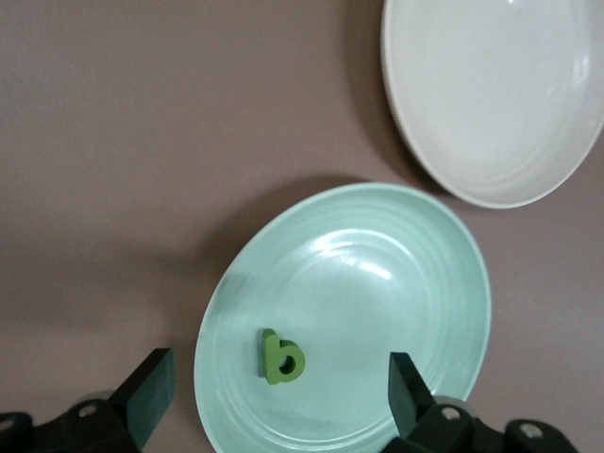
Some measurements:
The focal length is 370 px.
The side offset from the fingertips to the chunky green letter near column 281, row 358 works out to 0.3 centimeters left.
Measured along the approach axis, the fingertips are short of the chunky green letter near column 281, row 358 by 4.5 centimeters.
